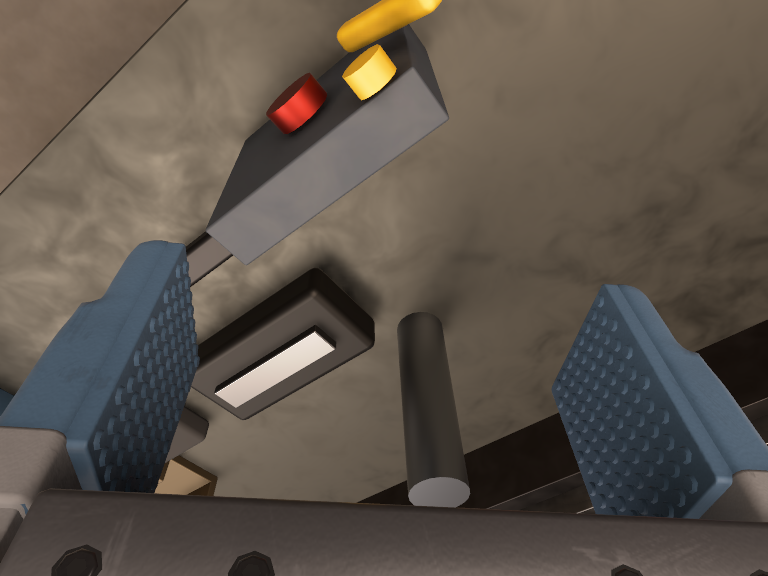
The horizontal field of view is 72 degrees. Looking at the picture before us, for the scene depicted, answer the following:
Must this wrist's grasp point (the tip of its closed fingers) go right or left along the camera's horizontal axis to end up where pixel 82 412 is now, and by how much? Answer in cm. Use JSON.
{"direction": "left", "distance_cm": 4.6}

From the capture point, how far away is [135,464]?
0.094 meters

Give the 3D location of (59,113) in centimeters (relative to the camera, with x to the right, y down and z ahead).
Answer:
(-81.1, -43.6, 131.9)

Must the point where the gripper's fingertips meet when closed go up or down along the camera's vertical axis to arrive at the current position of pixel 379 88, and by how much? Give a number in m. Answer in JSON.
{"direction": "up", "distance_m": 0.123}

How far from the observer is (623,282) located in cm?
61.3

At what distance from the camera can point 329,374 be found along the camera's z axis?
2.281ft

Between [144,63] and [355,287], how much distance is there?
300 millimetres

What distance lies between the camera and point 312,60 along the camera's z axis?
0.453 m

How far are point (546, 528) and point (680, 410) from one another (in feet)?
0.147

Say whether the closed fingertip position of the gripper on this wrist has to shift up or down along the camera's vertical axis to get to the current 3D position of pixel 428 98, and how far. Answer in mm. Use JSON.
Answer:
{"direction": "up", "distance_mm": 123}

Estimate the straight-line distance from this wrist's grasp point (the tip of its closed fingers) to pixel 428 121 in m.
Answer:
0.225

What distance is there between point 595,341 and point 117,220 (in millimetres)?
536

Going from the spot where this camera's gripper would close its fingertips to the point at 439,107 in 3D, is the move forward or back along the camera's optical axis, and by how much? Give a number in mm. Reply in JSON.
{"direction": "forward", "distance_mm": 189}

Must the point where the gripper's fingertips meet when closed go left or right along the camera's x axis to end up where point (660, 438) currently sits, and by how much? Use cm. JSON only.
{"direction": "right", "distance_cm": 5.0}

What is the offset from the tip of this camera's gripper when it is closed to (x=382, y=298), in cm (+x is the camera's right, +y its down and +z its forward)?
(-0.3, 0.3, 48.7)

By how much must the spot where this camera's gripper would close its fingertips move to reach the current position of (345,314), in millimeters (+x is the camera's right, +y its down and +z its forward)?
(-44, 20, 444)

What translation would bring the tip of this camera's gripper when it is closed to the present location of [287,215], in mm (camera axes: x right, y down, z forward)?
(-68, -59, 232)

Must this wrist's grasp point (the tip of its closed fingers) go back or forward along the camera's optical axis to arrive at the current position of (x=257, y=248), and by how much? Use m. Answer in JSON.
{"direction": "forward", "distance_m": 0.248}

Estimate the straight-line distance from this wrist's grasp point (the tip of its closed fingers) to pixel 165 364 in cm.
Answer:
5.2

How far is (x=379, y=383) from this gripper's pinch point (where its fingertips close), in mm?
590
